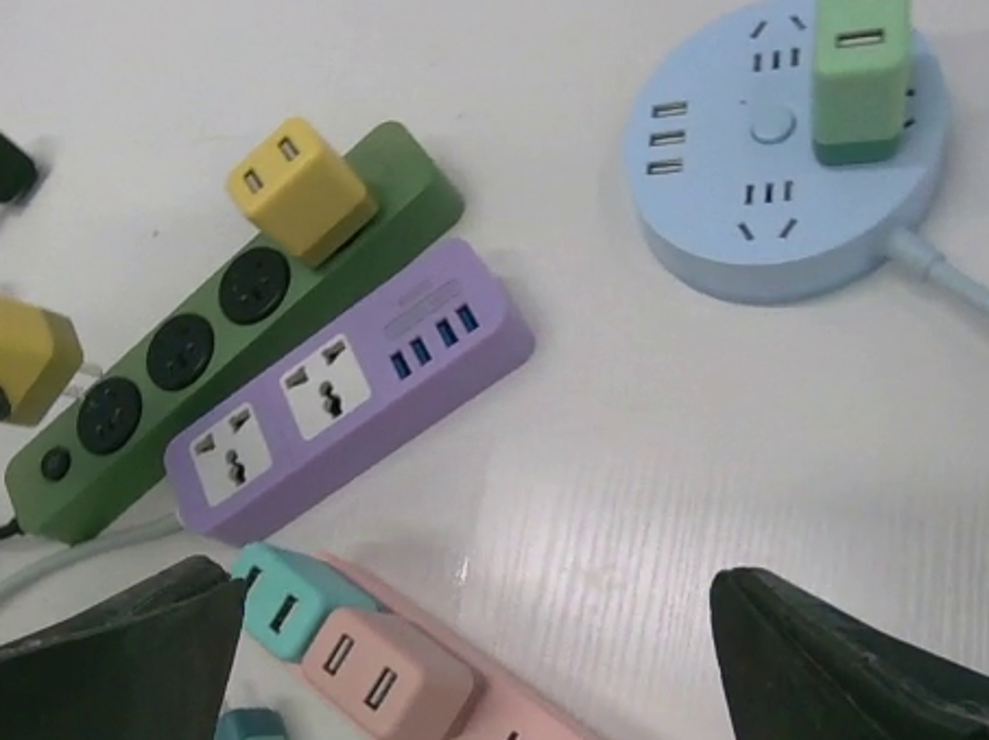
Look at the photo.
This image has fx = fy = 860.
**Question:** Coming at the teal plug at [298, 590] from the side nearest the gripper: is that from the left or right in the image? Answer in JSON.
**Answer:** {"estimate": "right"}

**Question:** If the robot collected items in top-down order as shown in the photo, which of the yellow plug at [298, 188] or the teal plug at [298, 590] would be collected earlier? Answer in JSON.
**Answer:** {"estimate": "the yellow plug"}

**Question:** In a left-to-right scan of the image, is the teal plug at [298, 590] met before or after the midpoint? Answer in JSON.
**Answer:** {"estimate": "before"}

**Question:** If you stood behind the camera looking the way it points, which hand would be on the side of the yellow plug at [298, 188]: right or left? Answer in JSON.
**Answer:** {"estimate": "left"}

